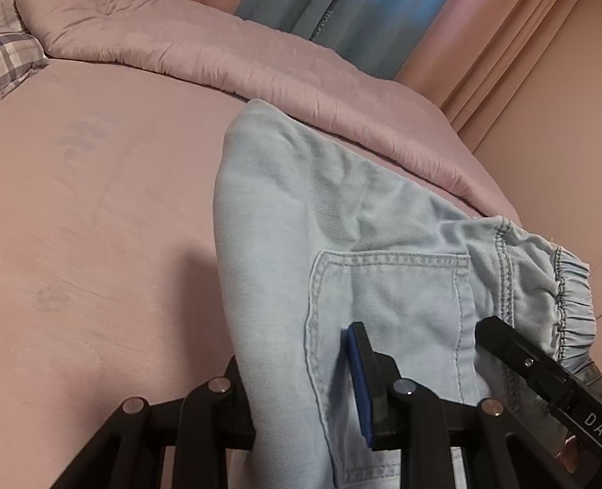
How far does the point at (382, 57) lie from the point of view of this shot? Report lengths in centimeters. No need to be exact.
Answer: 112 centimeters
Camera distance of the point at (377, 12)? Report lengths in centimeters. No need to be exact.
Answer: 97 centimeters
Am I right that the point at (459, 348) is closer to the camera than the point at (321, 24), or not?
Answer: yep
